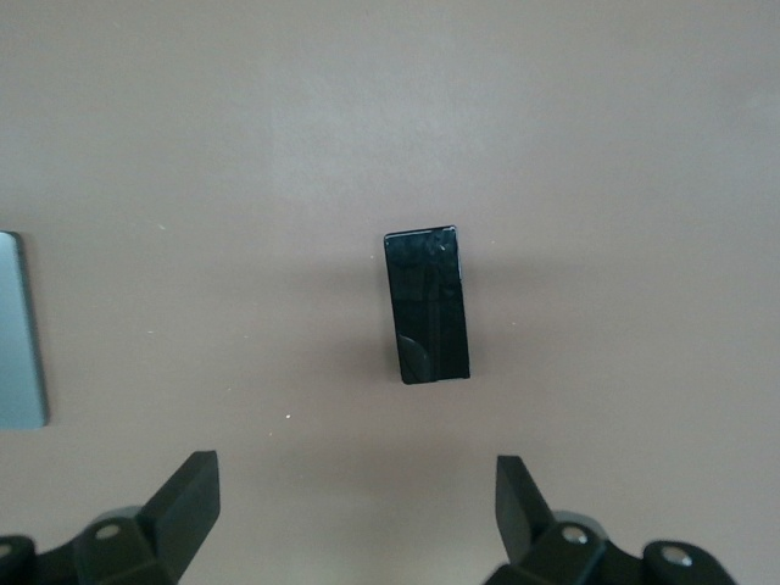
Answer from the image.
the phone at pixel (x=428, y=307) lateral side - right
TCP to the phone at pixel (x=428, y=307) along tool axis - 12.3 inches
